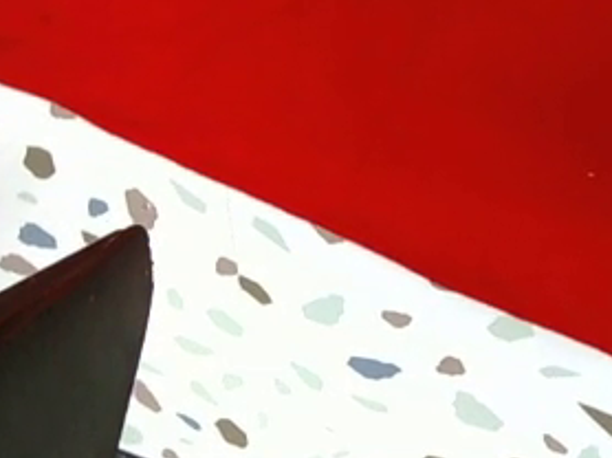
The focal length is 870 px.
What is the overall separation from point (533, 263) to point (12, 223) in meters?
0.199

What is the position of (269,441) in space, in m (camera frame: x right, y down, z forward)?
(-0.014, 0.085, 0.363)

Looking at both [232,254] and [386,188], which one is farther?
[232,254]

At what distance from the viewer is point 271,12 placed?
0.214 meters

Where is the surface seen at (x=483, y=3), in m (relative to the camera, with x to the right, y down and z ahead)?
(0.039, -0.050, 0.187)

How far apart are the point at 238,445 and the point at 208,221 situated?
0.431 feet

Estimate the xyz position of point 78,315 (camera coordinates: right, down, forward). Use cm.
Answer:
(-3.0, 1.1, 12.1)

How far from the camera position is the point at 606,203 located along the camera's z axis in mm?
208

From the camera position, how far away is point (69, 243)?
0.328 meters

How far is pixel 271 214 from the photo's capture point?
0.269m

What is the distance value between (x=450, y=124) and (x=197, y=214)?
102 millimetres

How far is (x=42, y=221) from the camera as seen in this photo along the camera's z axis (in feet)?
1.071

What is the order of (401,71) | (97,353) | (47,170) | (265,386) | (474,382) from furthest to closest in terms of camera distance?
1. (265,386)
2. (47,170)
3. (474,382)
4. (401,71)
5. (97,353)

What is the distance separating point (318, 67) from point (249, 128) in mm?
34

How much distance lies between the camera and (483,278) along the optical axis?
0.804ft

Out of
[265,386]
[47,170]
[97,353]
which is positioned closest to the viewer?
[97,353]

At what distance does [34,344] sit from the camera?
0.108m

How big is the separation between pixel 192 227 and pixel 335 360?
0.068 meters

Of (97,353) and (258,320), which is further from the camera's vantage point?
(258,320)

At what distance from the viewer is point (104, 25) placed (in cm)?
24.2

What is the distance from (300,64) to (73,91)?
82 millimetres

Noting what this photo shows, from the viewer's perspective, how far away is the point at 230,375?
0.343m

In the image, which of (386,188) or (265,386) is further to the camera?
(265,386)
